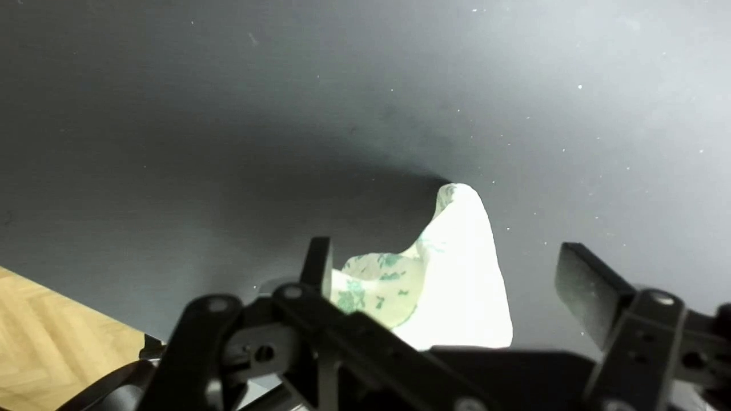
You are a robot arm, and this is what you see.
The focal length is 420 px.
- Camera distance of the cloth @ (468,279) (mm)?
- The cloth @ (468,279) lies at roughly 239 millimeters from the camera.
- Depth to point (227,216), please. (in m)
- Point (227,216) has a depth from the camera of 0.441 meters.
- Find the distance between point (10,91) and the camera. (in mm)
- The distance from the camera to point (10,91) is 393 millimeters.
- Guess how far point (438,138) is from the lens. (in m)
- From the viewpoint of this photo, point (438,138) is 0.408 meters away.
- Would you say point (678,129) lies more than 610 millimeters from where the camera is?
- no
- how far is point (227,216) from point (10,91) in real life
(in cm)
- In the real scene, point (10,91) and point (227,216) are separated by 22.6 centimeters, point to point.
